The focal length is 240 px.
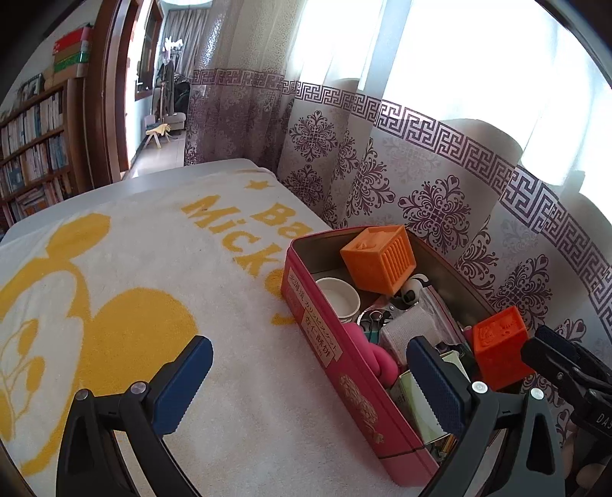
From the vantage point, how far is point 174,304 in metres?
0.210

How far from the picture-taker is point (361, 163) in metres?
0.357

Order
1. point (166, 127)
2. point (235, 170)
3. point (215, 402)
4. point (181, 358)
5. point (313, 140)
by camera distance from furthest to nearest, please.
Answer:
point (166, 127) > point (313, 140) > point (235, 170) > point (215, 402) > point (181, 358)

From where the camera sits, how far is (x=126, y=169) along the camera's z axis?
5.954 ft

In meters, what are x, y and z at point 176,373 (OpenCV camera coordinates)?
(-0.051, 0.040, 0.073)

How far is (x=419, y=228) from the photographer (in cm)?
36.9

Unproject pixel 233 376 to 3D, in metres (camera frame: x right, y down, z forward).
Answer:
(-0.062, 0.087, 0.169)

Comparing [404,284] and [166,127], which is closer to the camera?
[404,284]

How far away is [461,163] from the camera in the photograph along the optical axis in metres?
0.273

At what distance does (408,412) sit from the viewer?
0.115 m

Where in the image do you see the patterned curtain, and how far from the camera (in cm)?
[440,199], 32.3 cm

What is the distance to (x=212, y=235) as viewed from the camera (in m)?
0.301

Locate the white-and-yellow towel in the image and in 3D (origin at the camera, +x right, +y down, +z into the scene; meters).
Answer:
(145, 268), at (-0.198, 0.000, 0.235)

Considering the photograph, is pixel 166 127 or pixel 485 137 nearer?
pixel 485 137

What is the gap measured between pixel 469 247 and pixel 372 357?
7.22 inches

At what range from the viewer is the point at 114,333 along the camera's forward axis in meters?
0.165

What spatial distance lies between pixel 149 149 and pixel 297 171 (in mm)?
3186

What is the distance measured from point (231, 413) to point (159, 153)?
331.0 centimetres

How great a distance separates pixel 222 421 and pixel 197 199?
351 mm
